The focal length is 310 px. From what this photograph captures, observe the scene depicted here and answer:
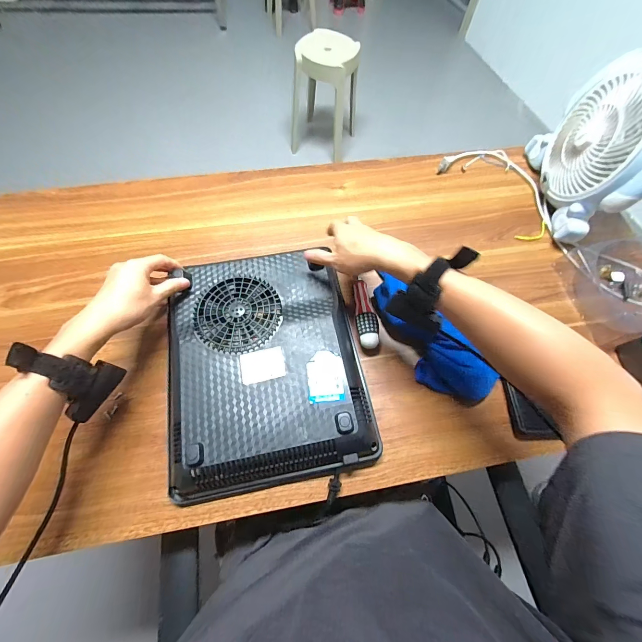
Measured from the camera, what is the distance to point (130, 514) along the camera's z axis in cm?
38.4

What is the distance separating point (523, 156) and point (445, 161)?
0.191 m

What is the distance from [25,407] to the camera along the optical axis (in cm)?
27.7

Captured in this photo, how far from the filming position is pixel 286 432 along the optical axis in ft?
1.215

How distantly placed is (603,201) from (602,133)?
0.108 m

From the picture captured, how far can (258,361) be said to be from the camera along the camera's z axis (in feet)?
1.339

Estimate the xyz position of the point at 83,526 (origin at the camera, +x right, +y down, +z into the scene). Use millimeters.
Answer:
(-293, 254, 378)

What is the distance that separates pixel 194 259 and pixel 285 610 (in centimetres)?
47.8

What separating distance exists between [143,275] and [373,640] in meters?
0.429

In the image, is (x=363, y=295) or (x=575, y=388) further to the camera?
(x=363, y=295)

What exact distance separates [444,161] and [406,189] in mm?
106

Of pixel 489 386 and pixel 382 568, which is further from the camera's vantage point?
pixel 489 386

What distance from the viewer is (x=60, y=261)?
1.699 feet

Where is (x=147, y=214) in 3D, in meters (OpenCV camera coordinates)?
(-0.322, -0.198, 0.570)

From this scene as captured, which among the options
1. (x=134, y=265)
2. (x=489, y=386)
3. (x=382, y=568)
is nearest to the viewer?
(x=382, y=568)

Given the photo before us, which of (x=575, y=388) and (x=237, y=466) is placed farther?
(x=237, y=466)

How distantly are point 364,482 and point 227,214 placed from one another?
0.503 meters

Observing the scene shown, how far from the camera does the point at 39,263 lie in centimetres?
51.2

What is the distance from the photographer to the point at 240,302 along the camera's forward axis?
44.3 cm

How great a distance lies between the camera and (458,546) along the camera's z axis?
0.355 meters

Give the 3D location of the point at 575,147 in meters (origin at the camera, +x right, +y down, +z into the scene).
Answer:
(0.447, -0.304, 0.537)

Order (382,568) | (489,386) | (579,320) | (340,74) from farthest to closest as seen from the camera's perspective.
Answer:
(340,74)
(579,320)
(489,386)
(382,568)

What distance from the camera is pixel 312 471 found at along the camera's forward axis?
38.7cm
